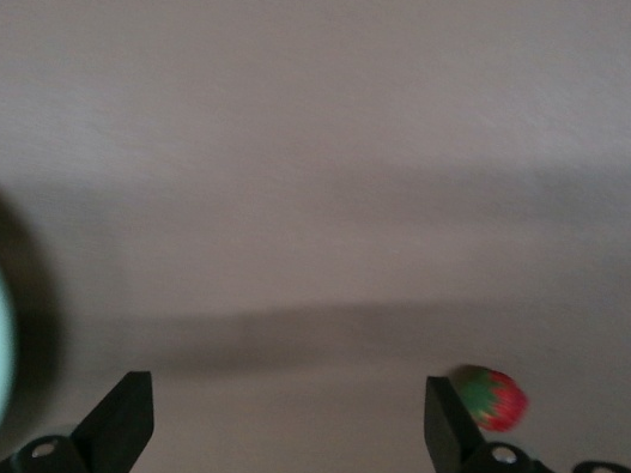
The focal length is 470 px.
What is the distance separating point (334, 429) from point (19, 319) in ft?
0.589

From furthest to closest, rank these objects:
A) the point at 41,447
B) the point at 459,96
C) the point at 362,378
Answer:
1. the point at 362,378
2. the point at 459,96
3. the point at 41,447

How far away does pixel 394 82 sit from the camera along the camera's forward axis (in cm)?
23.3

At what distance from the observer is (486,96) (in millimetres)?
235

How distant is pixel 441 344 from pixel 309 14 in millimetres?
186

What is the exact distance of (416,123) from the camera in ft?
0.776

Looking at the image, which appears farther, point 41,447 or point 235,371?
point 235,371

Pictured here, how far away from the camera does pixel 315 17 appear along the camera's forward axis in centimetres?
22.8

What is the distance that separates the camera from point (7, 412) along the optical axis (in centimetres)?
25.3

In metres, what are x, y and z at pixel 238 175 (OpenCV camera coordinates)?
(-0.039, -0.032, 0.239)

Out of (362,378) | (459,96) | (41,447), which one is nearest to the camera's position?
(41,447)

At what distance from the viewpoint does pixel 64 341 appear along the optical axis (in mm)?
249

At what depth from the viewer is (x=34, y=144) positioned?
234 millimetres

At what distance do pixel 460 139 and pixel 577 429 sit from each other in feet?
0.586

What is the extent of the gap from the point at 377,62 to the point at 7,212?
0.670 ft

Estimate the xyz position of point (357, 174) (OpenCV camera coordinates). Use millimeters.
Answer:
(22, -32, 240)

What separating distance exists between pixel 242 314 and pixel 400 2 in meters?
0.179

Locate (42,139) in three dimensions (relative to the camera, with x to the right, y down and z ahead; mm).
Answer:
(-139, -49, 234)

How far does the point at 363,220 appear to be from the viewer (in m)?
0.243

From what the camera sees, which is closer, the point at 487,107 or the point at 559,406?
the point at 487,107

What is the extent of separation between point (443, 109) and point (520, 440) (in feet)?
0.623

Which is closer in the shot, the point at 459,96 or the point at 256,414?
the point at 459,96

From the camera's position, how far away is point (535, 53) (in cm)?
23.2
